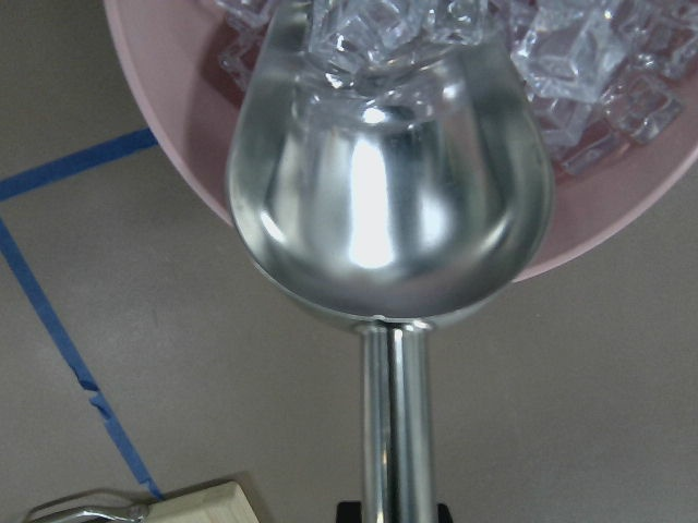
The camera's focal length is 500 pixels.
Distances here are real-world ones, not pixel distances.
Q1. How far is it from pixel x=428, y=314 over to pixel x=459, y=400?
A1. Approximately 20 centimetres

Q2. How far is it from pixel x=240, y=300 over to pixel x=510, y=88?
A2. Approximately 19 centimetres

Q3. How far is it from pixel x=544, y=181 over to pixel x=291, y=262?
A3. Approximately 8 centimetres

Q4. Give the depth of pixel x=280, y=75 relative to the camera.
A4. Approximately 16 centimetres

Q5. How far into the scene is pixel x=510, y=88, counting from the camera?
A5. Approximately 16 centimetres

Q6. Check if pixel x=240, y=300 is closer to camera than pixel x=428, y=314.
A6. No

